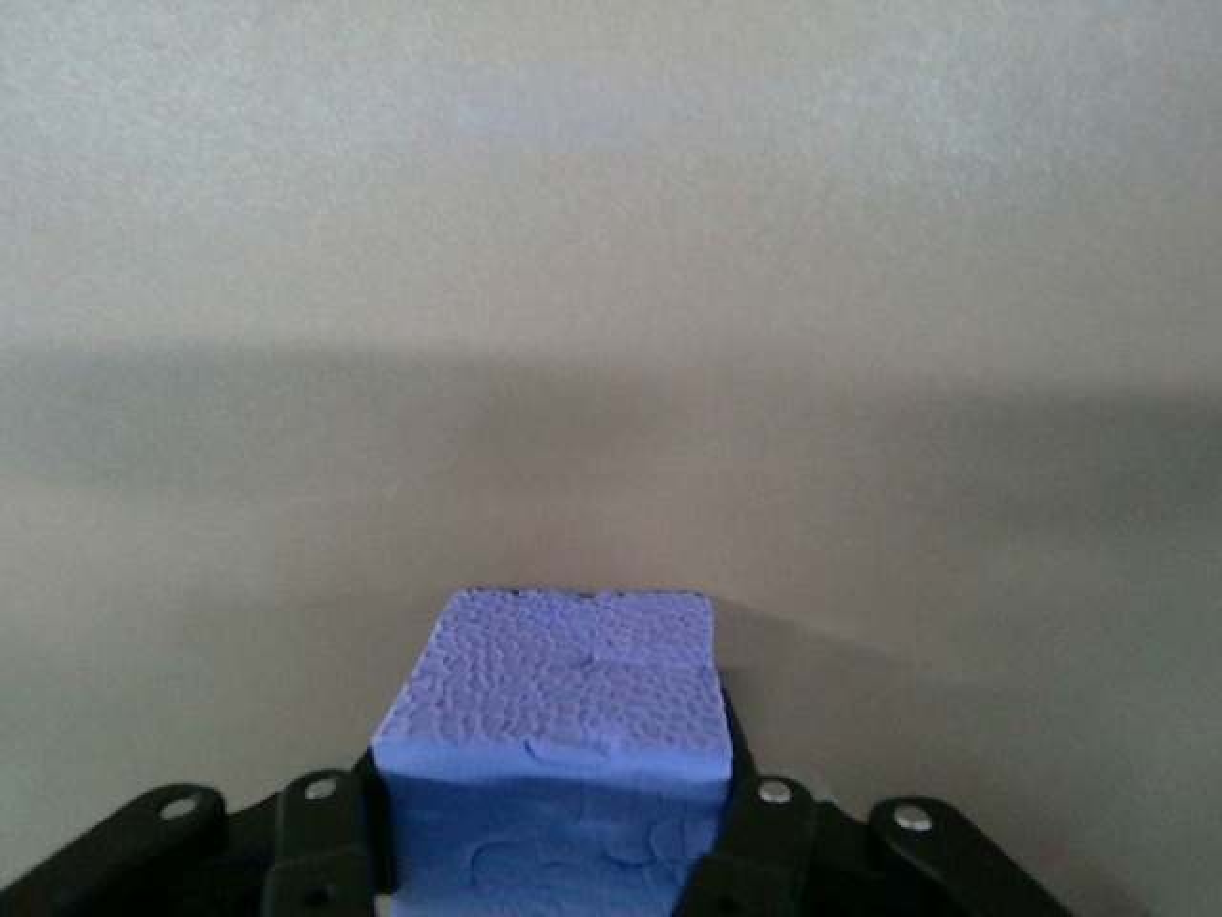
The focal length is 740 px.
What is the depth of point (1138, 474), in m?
0.153
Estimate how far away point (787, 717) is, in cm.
17.2
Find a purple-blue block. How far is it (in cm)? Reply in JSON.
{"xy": [554, 753], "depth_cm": 11.0}
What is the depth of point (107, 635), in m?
0.176
